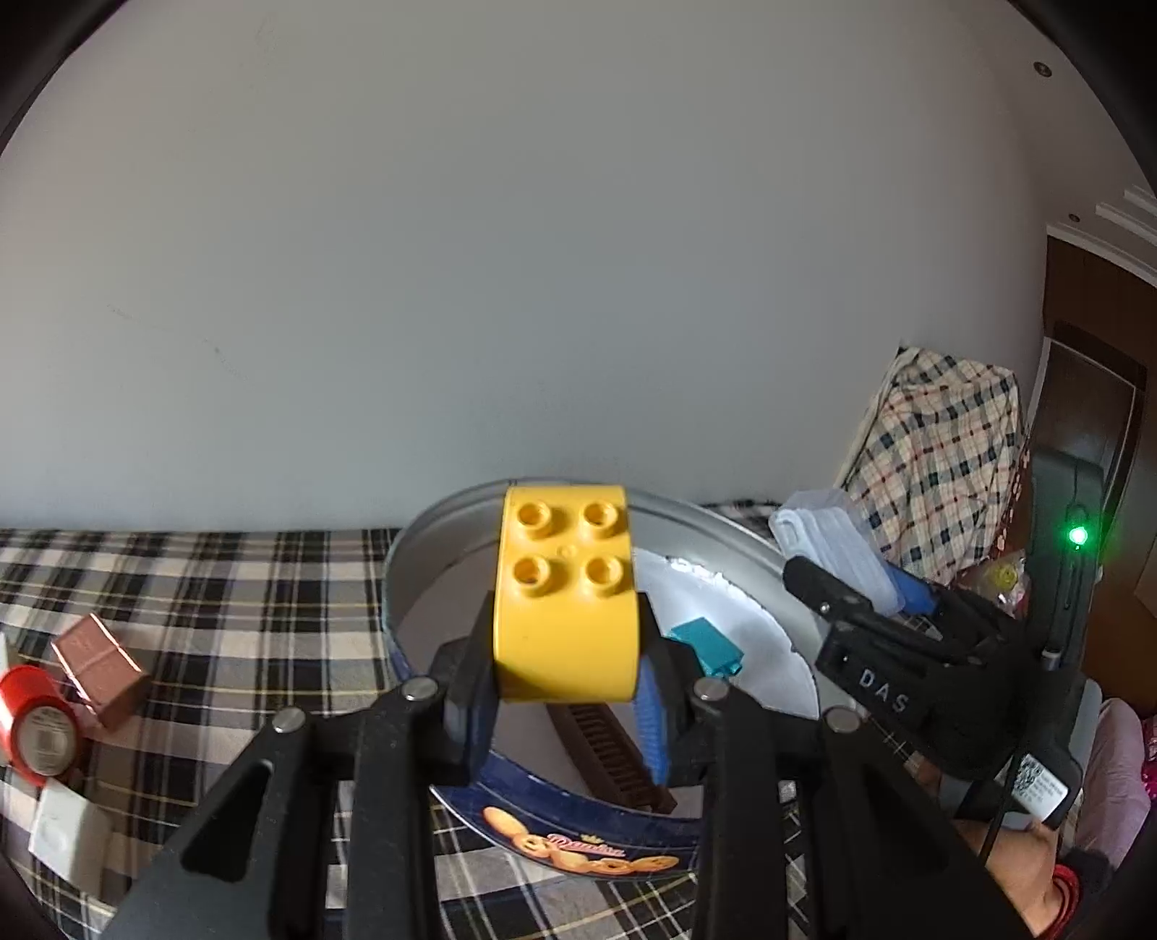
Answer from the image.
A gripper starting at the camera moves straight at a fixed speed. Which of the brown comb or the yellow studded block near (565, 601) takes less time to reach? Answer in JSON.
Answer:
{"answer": "the yellow studded block"}
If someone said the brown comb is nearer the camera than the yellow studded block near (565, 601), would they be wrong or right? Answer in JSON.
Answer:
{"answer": "wrong"}
